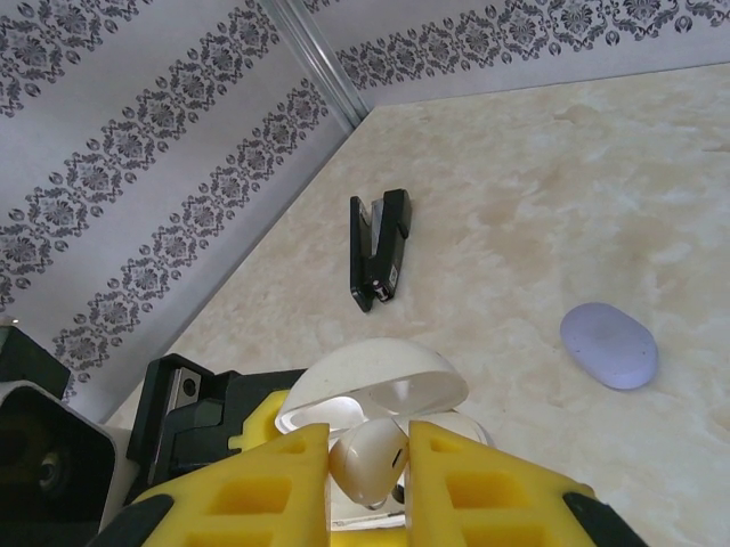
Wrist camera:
The z-distance from the camera to pixel (x=572, y=215) is 381 mm.
The z-distance from the camera to the black stapler at (x=380, y=247) is 451 mm.
The z-distance from the camera to the lavender oval shell at (x=608, y=344) is 270 mm.
The z-distance from the camera to the case at (x=376, y=382) is 102 mm.
The z-distance from the camera to the white earbud at (x=371, y=456) is 86 mm.
The z-distance from the camera to pixel (x=140, y=189) is 595 mm.
